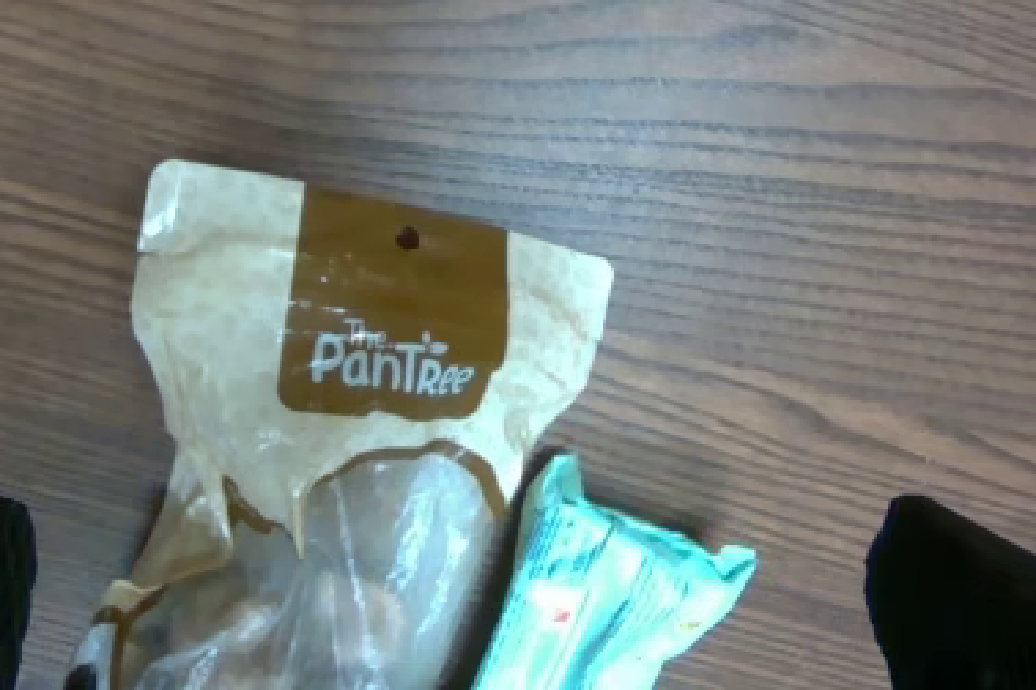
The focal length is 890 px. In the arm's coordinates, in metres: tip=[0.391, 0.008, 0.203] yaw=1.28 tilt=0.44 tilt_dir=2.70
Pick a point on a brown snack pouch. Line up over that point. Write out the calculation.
Brown snack pouch: pixel (368, 332)
Going straight down, the gripper lands at: (396, 328)
Error right in the picture ~ -0.008 m
Error up in the picture ~ -0.001 m
Picture right, in the arm's axes = (cos(yaw), sin(yaw)) = (cos(1.28), sin(1.28)) = (0.287, 0.958)
Picture up, in the arm's axes = (-sin(yaw), cos(yaw)) = (-0.958, 0.287)
Move = error right * picture right + error up * picture up = -0.008 * (0.287, 0.958) + (-0.001) * (-0.958, 0.287) = (-0.001, -0.008) m
New position = tip + move = (0.391, 0.008) + (-0.001, -0.008) = (0.390, 0.000) m
Length of the move = sqrt((-0.001)**2 + (-0.008)**2) = 0.008 m
Lined up to begin with (within 0.02 m)? 0.008 < 0.02, so yes
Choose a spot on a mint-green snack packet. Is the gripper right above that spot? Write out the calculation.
Mint-green snack packet: pixel (623, 590)
Going straight down, the gripper lands at: (396, 328)
Error right in the picture ~ 0.072 m
Error up in the picture ~ -0.083 m
Picture right, in the arm's axes = (cos(yaw), sin(yaw)) = (cos(1.28), sin(1.28)) = (0.287, 0.958)
Picture up, in the arm's axes = (-sin(yaw), cos(yaw)) = (-0.958, 0.287)
Move = error right * picture right + error up * picture up = 0.072 * (0.287, 0.958) + (-0.083) * (-0.958, 0.287) = (0.100, 0.045) m
New position = tip + move = (0.391, 0.008) + (0.100, 0.045) = (0.491, 0.053) m
Length of the move = sqrt(0.100**2 + 0.045**2) = 0.110 m
Lined up (within 0.02 m)? 0.110 >= 0.02, so no
